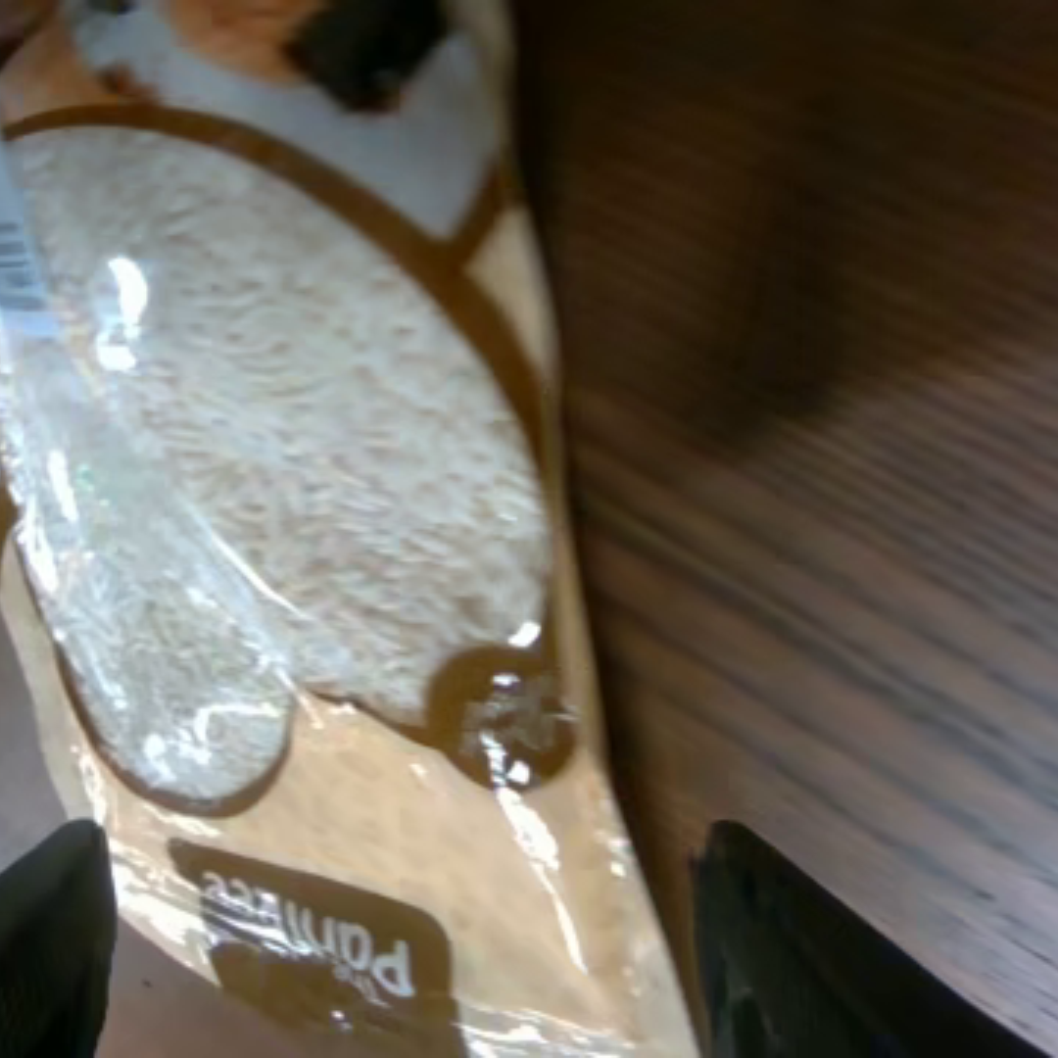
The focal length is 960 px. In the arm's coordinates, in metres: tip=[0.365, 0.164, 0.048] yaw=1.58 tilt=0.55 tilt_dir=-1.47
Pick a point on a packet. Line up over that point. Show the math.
Packet: at (245, 368)
Spot straight below the gripper: (570, 647)
Gap right in the picture ≈ -0.049 m
Gap up in the picture ≈ 0.033 m
Picture right, in the arm's axes = (cos(yaw), sin(yaw)) = (cos(1.58), sin(1.58)) = (-0.009, 1.000)
Picture up, in the arm's axes = (-sin(yaw), cos(yaw)) = (-1.000, -0.009)
Move = gap right · picture right + gap up · picture up = -0.049 · (-0.009, 1.000) + 0.033 · (-1.000, -0.009) = (-0.033, -0.049) m
Goal = tip + move = (0.365, 0.164) + (-0.033, -0.049) = (0.332, 0.115) m
Length of the move = √((-0.033)² + (-0.049)²) = 0.059 m
Lined up before moving (within 0.02 m)? 0.059 ≥ 0.02, so no
